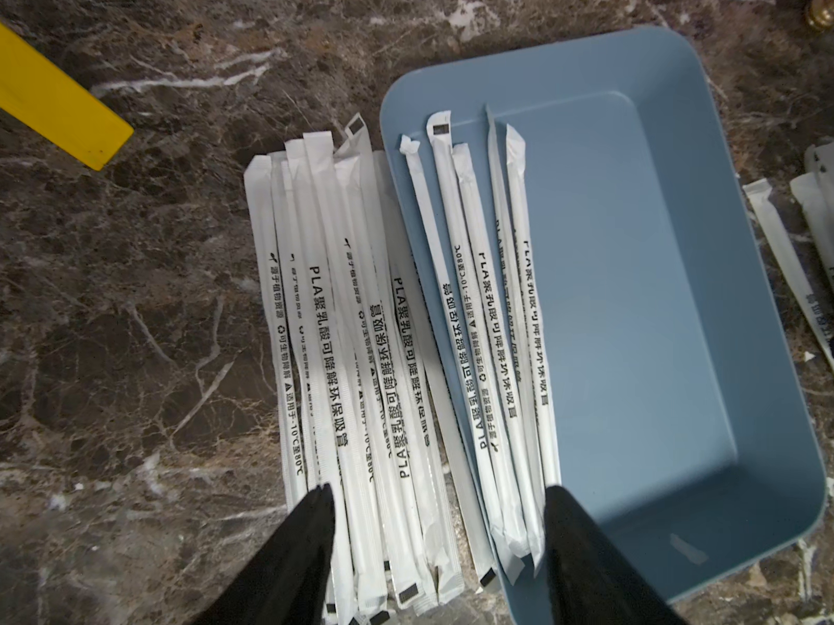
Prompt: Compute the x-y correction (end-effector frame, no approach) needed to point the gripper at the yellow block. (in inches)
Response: 6.9 inches to the left and 3.5 inches up should do it.

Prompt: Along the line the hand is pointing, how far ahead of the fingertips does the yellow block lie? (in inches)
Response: It's 5.3 inches.

